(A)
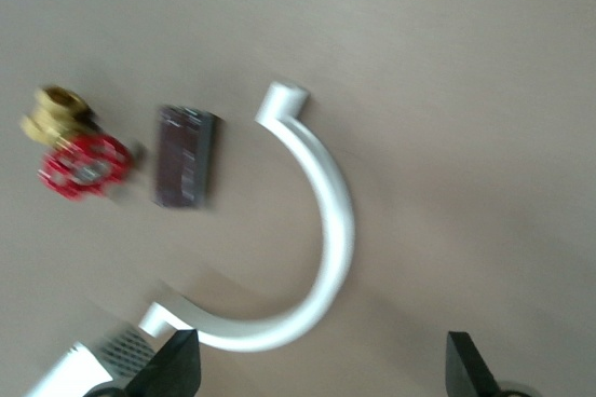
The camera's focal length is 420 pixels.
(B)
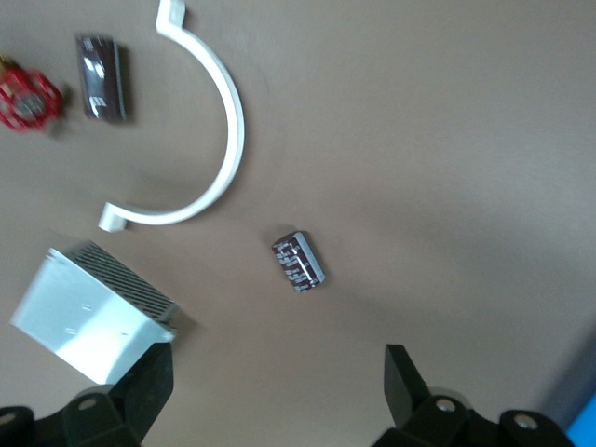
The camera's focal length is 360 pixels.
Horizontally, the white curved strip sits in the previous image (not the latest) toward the left.
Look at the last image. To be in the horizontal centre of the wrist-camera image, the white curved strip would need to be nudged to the right.
